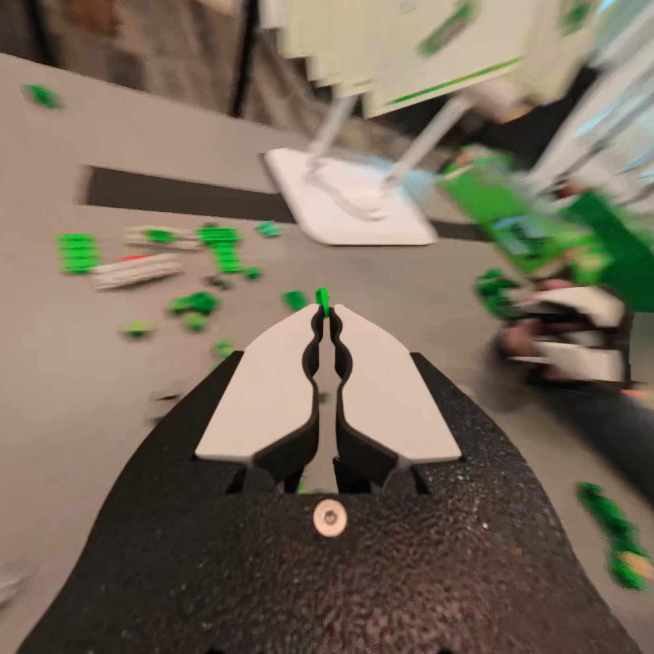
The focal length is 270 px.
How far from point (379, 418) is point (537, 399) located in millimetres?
357

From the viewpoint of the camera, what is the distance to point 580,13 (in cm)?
27.4

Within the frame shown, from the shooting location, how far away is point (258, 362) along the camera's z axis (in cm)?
9.1

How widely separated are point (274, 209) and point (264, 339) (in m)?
0.239

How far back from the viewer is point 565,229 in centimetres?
49.7

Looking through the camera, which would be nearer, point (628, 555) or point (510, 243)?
point (628, 555)

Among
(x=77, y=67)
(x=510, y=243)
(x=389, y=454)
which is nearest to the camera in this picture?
(x=389, y=454)

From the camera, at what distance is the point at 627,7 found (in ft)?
8.645

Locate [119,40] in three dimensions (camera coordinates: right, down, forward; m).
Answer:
(-1.175, -1.618, 1.551)

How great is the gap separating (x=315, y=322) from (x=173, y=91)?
209.9 centimetres

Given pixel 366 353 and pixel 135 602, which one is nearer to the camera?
pixel 135 602

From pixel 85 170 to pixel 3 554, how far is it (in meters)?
0.253

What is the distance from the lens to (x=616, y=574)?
23.7cm

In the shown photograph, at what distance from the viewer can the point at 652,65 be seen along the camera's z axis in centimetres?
276.6

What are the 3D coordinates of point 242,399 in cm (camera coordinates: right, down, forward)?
(-2.4, 2.1, 7.7)

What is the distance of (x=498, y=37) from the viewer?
0.181m

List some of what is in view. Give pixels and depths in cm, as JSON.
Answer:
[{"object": "green box", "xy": [548, 230], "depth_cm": 46.5}, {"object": "grey table", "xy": [354, 276], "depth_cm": 29.9}]

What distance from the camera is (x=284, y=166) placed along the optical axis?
13.47 inches
